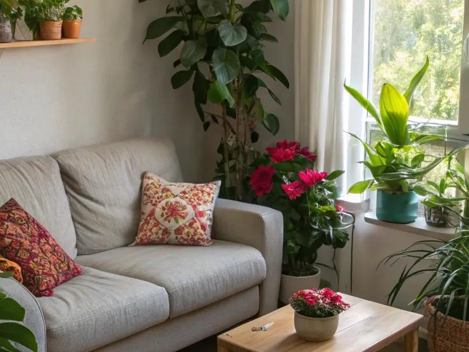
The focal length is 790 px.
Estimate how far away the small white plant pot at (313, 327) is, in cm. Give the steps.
Opposite edges: (294, 326), (337, 328)
Physical span ≈ 14.8 cm
Apparent span = √((337 − 294)² + (328 − 326)²) = 43 px
Distance from the camera = focal length × physical span ÷ apparent span = 790 × 14.8 ÷ 43 = 271.9 cm
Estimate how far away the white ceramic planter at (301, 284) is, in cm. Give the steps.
Opposite edges: (280, 285), (319, 285)
Physical span ≈ 19.6 cm
Apparent span = 319 − 280 = 39 px
Distance from the camera = focal length × physical span ÷ apparent span = 790 × 19.6 ÷ 39 = 397.0 cm
